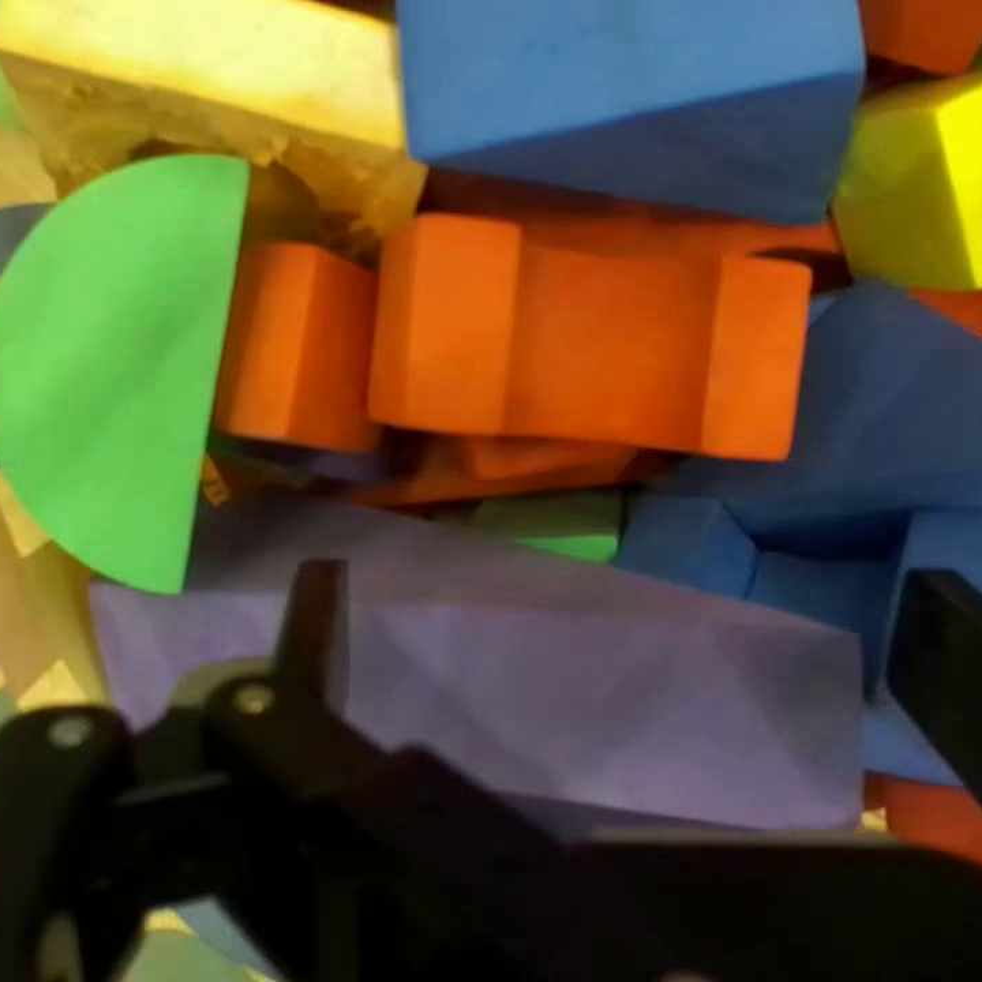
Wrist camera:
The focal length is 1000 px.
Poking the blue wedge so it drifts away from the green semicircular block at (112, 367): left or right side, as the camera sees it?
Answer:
Left.
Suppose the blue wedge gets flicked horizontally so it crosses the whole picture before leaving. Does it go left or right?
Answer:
Left.
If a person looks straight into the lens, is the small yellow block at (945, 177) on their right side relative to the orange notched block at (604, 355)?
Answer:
No.
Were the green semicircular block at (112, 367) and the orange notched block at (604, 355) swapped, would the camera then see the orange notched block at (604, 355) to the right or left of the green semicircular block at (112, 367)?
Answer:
Left.
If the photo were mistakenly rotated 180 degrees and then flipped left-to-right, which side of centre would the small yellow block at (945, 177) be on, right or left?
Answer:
Right.
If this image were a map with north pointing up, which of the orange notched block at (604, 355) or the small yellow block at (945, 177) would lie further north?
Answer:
The small yellow block.
